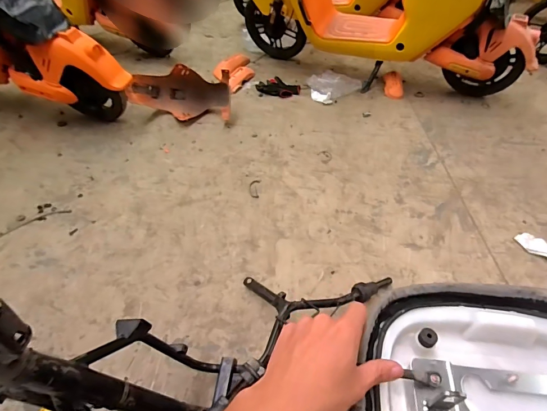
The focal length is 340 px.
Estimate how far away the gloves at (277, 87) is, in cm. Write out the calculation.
Endpoints: (255, 84), (299, 93)
Real span ≈ 23.7 cm
Apparent span = sqrt((299 - 255)^2 + (93 - 84)^2) = 45 px
Distance = focal length * real span / apparent span = 340 * 23.7 / 45 = 179.1 cm
